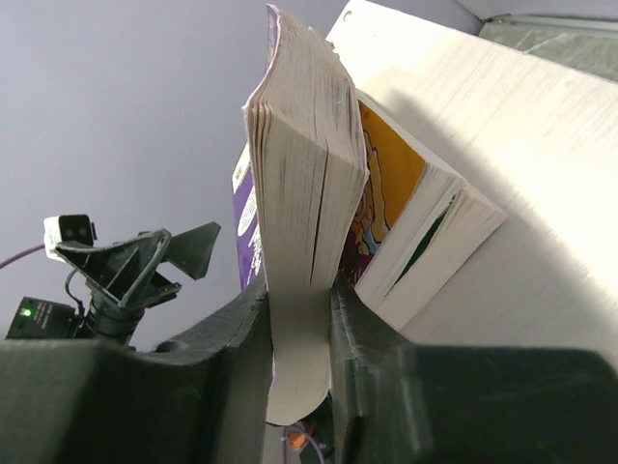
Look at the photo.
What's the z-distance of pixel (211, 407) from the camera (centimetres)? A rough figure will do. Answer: That's 6 centimetres.
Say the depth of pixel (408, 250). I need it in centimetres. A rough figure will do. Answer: Roughly 16 centimetres from the viewpoint.
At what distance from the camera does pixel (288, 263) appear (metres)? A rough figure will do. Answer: It's 0.12 metres away.
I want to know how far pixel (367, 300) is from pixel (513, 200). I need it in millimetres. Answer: I'd say 79 millimetres.
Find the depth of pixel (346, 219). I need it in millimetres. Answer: That's 114 millimetres.
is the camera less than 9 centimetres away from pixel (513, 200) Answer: No
